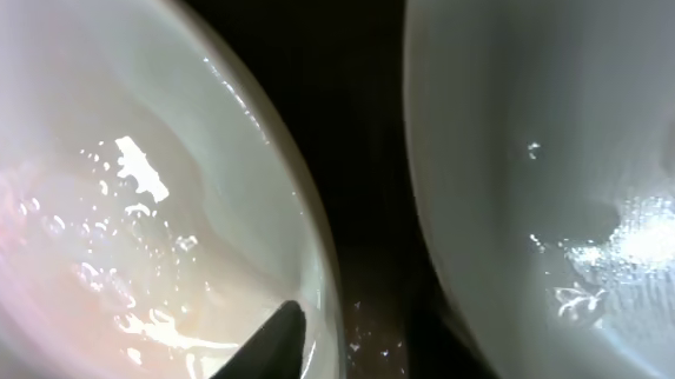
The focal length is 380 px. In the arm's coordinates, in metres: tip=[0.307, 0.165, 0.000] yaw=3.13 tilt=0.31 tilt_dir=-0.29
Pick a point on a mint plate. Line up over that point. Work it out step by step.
Mint plate: at (570, 148)
Where the gripper would land: (355, 314)
Error right in the picture: about 0.041 m
Error up in the picture: about 0.045 m
Picture right, in the arm's axes = (cos(yaw), sin(yaw)) = (cos(3.13), sin(3.13)) = (-1.000, 0.012)
Picture up, in the arm's axes = (-sin(yaw), cos(yaw)) = (-0.012, -1.000)
Move = error right * picture right + error up * picture up = 0.041 * (-1.000, 0.012) + 0.045 * (-0.012, -1.000) = (-0.042, -0.045) m
Goal = tip + move = (0.307, 0.165) + (-0.042, -0.045) = (0.265, 0.120) m
Distance to move = sqrt((-0.042)^2 + (-0.045)^2) = 0.062 m
Lined up to begin with (within 0.02 m)? 0.062 >= 0.02, so no
